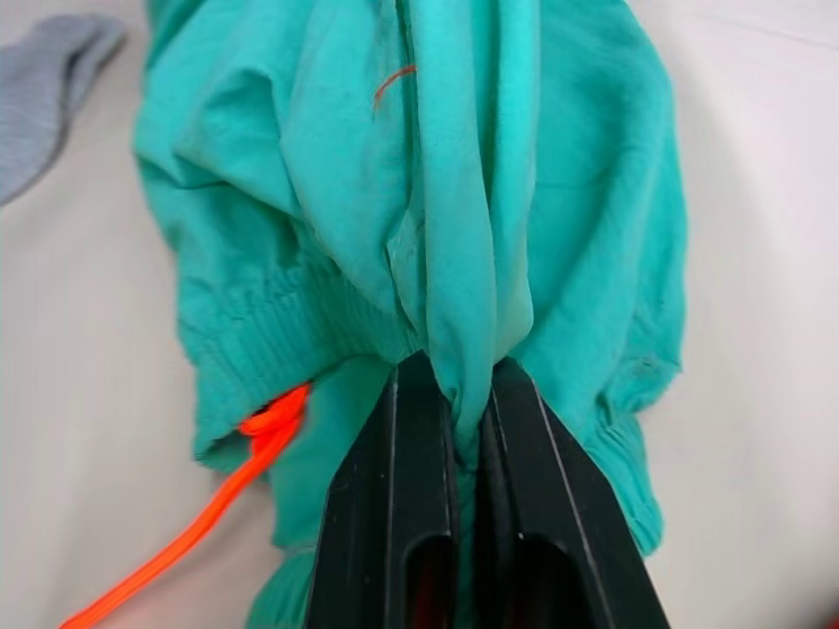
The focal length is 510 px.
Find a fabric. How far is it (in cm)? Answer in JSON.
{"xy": [488, 215], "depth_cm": 7.7}
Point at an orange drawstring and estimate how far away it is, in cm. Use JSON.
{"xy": [272, 426], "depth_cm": 13.3}
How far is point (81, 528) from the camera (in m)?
0.16
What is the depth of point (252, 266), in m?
0.15
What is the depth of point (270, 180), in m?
0.14
